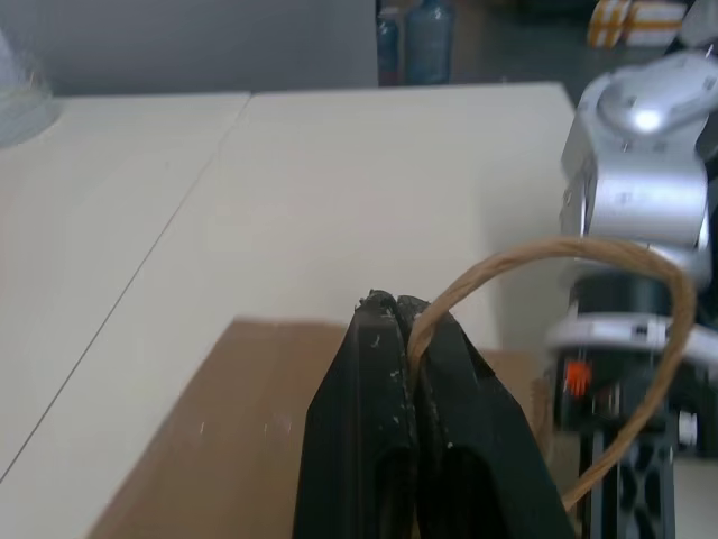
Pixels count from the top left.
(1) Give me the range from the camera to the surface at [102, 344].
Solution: approximately 30.6 centimeters
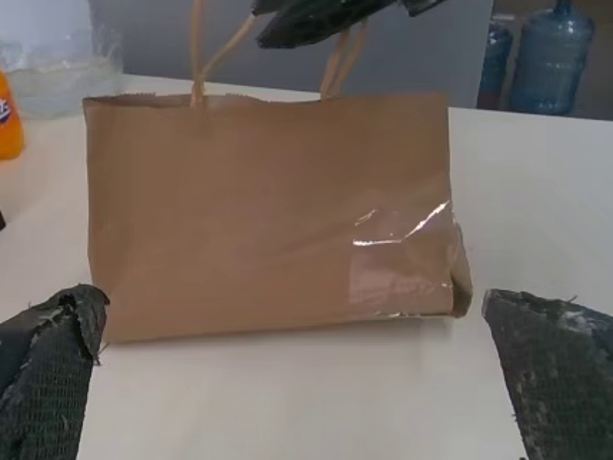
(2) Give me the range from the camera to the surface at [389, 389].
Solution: approximately 30.3 centimeters
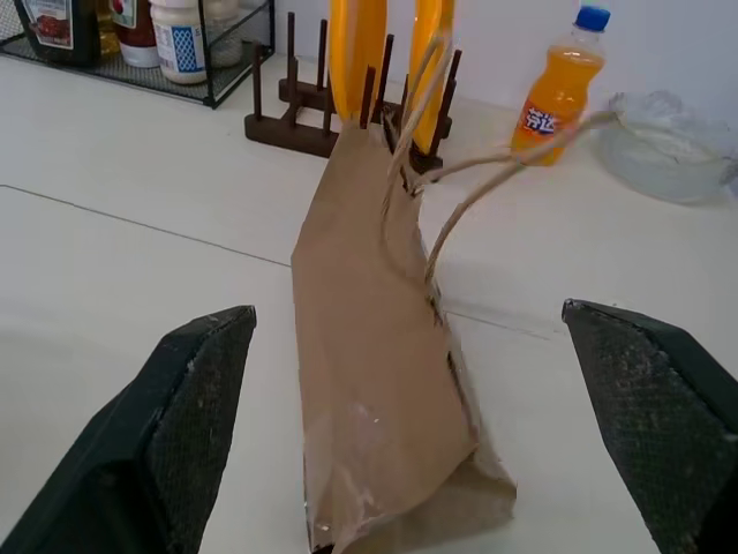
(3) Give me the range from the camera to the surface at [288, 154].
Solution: approximately 47.5 centimeters
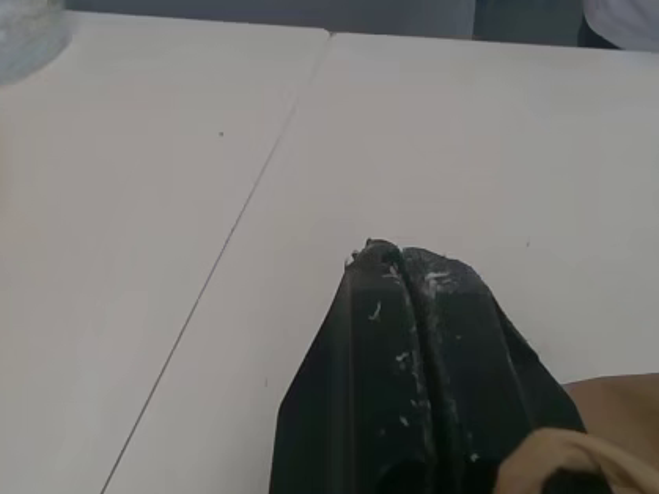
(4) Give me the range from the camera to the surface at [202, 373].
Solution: approximately 33.9 centimeters
